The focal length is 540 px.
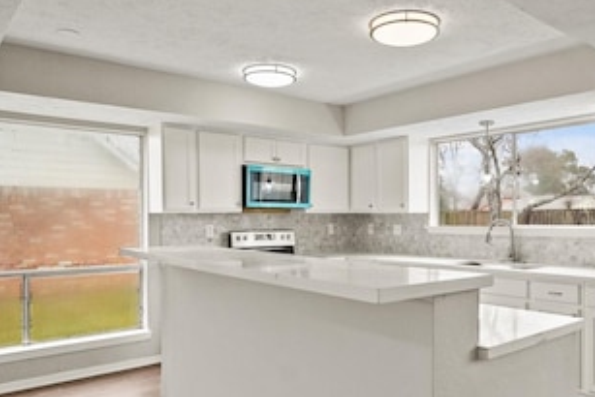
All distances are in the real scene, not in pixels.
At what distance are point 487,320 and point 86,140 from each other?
392 cm

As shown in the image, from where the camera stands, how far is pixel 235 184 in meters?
5.10

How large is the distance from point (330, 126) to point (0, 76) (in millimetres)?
2835

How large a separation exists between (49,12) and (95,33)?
356 mm

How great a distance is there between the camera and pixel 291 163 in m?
5.52

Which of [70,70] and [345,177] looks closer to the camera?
[70,70]

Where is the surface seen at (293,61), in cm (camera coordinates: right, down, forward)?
(-1, -100, 396)

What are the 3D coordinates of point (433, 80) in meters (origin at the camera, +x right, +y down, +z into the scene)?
(1.17, -1.00, 4.53)

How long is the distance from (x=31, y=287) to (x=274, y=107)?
99.3 inches

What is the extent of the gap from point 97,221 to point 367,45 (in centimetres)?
281

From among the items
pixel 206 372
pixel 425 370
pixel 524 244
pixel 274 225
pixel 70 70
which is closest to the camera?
pixel 425 370

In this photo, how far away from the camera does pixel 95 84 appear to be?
404 centimetres

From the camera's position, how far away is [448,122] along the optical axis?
469cm

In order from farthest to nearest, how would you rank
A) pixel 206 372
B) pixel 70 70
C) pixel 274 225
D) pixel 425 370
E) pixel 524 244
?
pixel 274 225 → pixel 524 244 → pixel 70 70 → pixel 206 372 → pixel 425 370

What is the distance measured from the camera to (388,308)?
5.59 feet

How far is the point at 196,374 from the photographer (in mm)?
2962

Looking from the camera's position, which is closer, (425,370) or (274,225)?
(425,370)

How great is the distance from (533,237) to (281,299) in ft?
10.4

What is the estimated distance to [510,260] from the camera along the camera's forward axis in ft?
15.5

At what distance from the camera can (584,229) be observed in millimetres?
4205

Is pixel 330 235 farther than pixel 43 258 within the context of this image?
Yes

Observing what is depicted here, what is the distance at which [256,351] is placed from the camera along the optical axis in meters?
2.43

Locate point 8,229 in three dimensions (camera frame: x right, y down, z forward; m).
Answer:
(-2.27, 0.25, 4.47)
